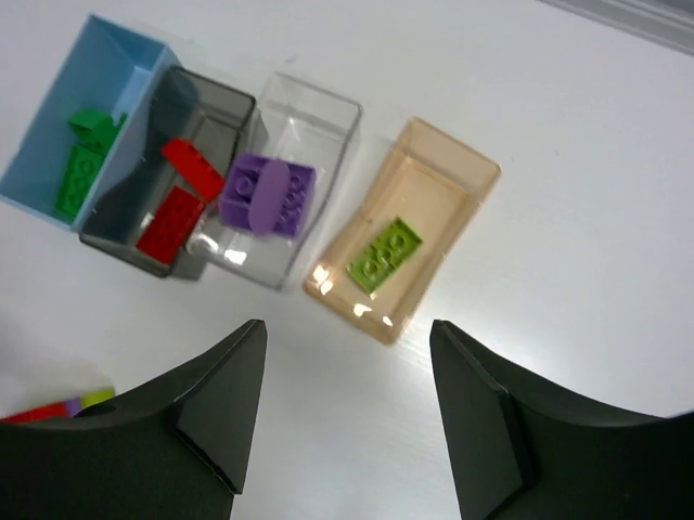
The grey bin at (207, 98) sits 37 centimeters from the camera.
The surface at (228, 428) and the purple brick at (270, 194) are 26 centimeters apart.
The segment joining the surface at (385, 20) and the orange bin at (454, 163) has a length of 17 centimeters.
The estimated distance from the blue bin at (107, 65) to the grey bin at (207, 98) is 10 centimeters.
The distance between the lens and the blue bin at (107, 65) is 38 centimeters.
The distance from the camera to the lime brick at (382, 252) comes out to 36 centimeters.
